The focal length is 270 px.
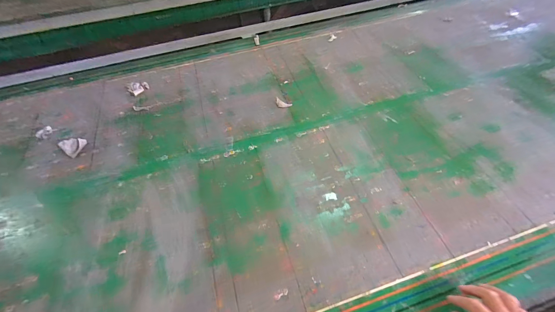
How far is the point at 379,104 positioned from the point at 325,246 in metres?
0.524

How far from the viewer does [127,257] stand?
2.060ft

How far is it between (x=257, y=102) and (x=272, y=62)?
24.5 centimetres

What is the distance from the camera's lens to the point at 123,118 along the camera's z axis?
925mm

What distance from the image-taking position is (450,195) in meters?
0.679

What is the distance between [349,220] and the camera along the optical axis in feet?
2.143

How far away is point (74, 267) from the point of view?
62.2 centimetres

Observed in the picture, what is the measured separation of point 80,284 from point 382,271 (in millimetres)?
672

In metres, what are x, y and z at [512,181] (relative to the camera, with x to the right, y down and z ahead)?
(0.619, 0.066, 0.698)

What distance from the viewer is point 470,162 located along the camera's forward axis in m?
0.734

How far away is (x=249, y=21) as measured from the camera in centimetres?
177.0

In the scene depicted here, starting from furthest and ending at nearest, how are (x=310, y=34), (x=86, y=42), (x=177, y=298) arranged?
(x=86, y=42) → (x=310, y=34) → (x=177, y=298)

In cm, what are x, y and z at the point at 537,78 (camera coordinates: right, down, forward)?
(93.1, -28.0, 95.2)

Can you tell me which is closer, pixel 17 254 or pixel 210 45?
pixel 17 254

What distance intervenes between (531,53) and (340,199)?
40.41 inches

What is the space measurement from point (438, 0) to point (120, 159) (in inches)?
65.10

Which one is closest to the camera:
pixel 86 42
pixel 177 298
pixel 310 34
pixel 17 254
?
pixel 177 298

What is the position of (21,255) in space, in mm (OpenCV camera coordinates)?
(-623, 243, 646)

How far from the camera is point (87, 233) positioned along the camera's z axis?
0.674 meters

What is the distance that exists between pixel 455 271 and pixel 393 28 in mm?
1039

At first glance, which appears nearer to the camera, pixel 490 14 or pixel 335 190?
pixel 335 190

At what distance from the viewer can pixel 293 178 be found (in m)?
0.726

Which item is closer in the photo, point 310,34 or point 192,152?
point 192,152
